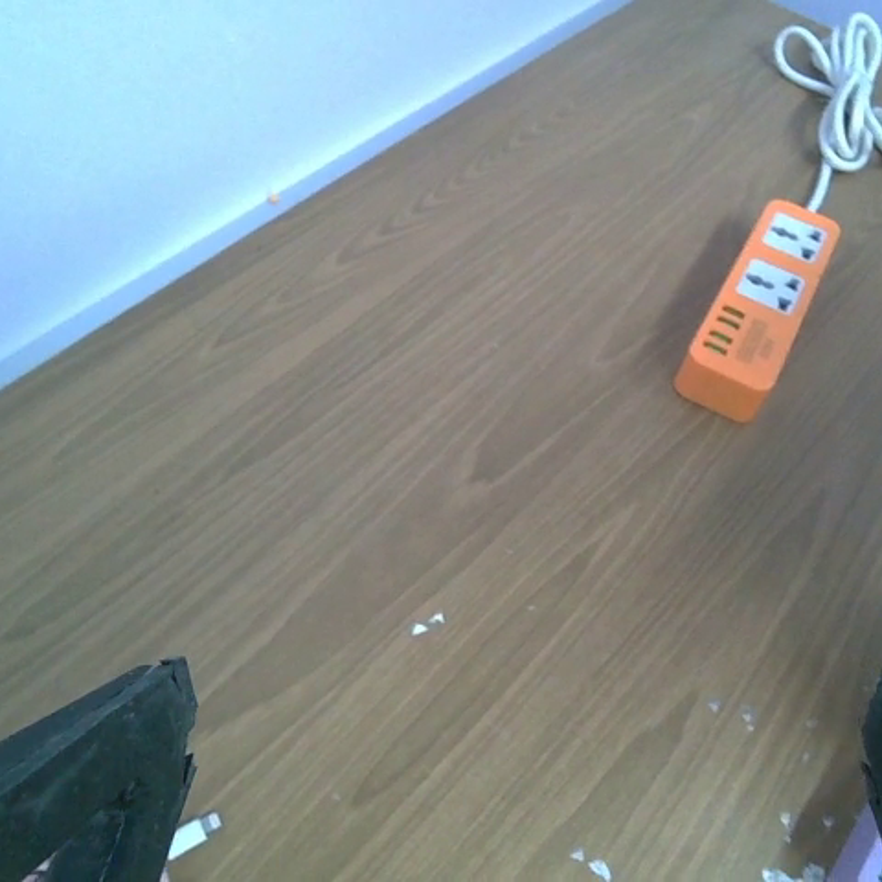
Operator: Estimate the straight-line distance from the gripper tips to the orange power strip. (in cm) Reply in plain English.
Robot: The orange power strip sits 33.1 cm from the gripper's fingertips.
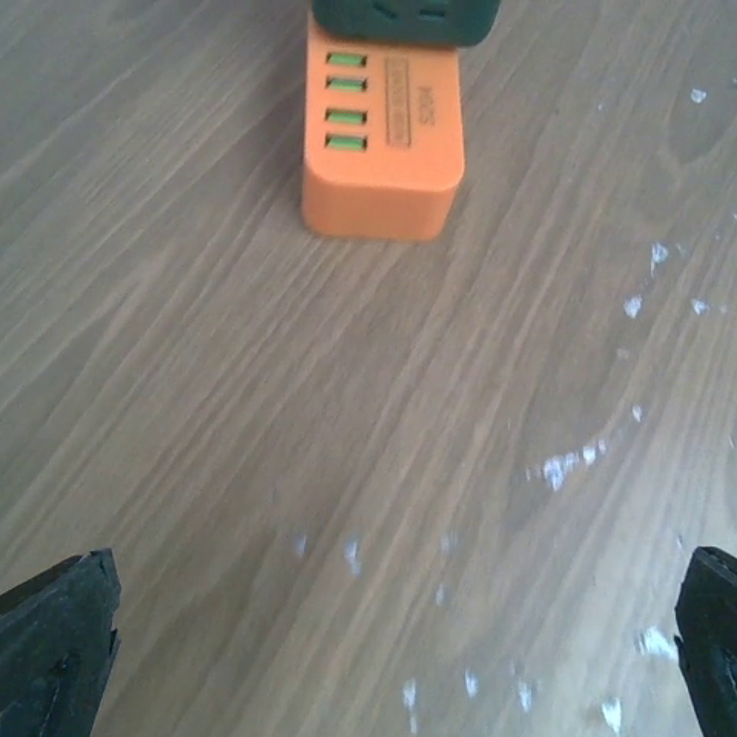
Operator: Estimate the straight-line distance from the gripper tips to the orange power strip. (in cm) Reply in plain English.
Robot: The orange power strip sits 13.7 cm from the gripper's fingertips.
